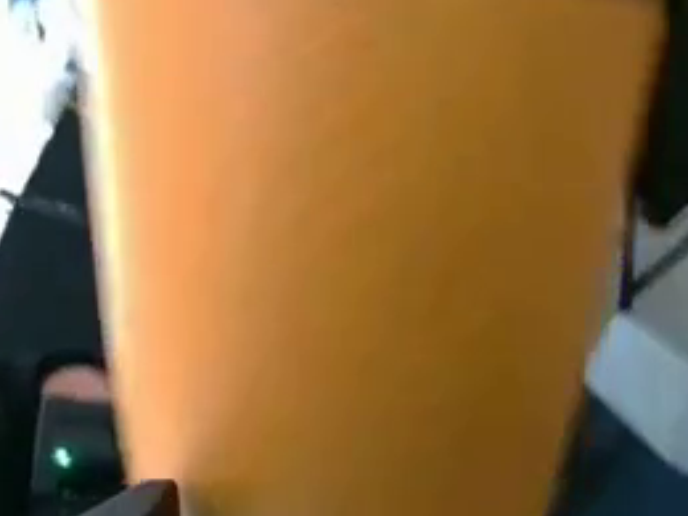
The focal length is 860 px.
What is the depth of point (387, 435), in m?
0.10
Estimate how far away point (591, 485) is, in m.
1.28
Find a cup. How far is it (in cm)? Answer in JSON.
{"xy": [340, 284], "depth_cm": 9.6}
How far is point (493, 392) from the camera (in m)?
0.11
